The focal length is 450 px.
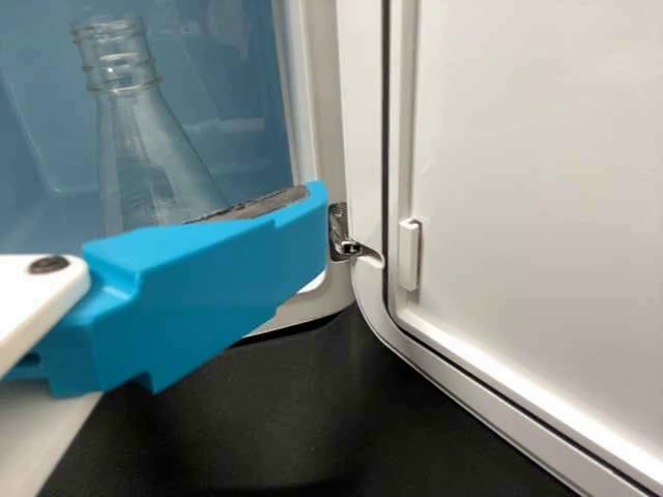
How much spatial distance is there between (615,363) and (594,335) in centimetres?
1.1

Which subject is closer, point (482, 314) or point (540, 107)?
point (540, 107)

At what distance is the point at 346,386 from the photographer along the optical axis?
0.230 metres

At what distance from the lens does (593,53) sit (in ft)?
0.403

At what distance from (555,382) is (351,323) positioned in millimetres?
121

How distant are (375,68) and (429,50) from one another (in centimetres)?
2.4

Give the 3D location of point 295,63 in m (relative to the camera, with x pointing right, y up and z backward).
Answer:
(-0.016, 0.091, -0.223)

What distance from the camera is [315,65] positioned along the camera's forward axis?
20.1 cm

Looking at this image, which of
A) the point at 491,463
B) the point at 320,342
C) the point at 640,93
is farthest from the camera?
the point at 320,342

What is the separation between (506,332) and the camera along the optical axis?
179 millimetres

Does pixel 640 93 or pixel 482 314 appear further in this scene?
pixel 482 314

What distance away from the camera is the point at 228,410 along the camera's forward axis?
0.735 feet

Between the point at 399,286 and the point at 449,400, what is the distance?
60 millimetres

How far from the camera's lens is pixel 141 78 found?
24.3cm

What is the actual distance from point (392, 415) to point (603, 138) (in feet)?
0.480

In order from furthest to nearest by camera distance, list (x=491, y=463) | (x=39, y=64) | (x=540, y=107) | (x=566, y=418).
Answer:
(x=39, y=64), (x=491, y=463), (x=566, y=418), (x=540, y=107)

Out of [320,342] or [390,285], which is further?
[320,342]

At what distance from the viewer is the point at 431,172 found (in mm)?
180

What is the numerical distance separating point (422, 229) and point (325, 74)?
3.22 inches

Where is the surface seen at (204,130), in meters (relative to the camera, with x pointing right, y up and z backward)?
(-0.112, 0.108, -0.413)

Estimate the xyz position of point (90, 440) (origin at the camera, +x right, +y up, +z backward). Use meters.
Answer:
(-0.113, -0.091, -0.217)

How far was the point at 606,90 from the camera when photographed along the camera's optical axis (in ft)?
0.405

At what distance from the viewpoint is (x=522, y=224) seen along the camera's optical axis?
0.157 meters
